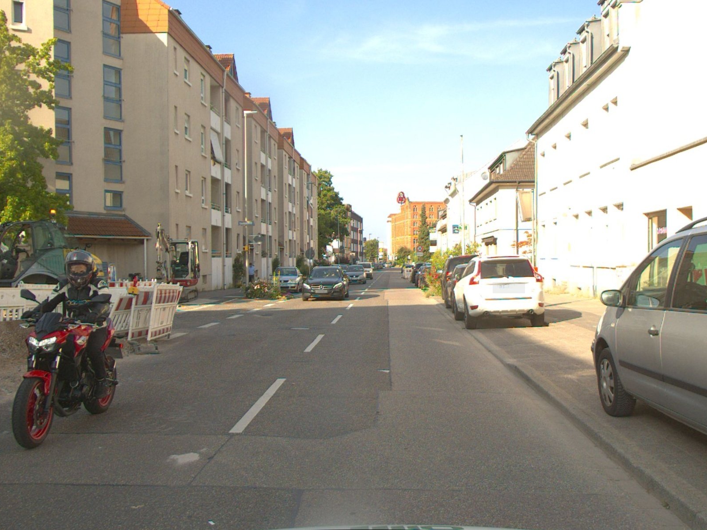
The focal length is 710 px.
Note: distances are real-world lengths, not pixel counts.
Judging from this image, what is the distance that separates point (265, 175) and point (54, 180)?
31911 mm

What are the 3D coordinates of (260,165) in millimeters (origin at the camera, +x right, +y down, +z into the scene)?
(-7478, -7636, 57811)

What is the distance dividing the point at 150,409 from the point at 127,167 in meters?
28.6

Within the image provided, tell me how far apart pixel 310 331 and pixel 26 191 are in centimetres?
1456

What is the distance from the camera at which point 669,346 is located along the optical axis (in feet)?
17.5

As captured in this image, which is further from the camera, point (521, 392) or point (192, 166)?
point (192, 166)

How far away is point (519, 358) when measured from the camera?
1144 cm

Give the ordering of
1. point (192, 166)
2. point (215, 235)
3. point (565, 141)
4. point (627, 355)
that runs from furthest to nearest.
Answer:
point (215, 235) → point (192, 166) → point (565, 141) → point (627, 355)

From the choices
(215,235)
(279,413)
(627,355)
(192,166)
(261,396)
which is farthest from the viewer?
(215,235)

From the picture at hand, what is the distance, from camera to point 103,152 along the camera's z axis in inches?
1305

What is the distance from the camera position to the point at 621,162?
2217 cm

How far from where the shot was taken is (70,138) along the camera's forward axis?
104 feet

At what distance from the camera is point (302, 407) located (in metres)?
7.62

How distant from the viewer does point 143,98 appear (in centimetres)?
3414

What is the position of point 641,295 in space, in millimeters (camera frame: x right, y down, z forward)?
(2488, 253, 6108)

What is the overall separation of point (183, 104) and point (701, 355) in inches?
1359

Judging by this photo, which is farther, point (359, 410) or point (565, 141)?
point (565, 141)

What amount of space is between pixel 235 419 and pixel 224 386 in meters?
1.97

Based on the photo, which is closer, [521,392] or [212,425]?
[212,425]

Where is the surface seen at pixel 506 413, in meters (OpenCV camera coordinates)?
(1.58, 1.47, 7.35)

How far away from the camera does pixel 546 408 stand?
7624mm

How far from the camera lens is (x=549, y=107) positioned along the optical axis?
30286 millimetres

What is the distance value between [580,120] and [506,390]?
20846 millimetres
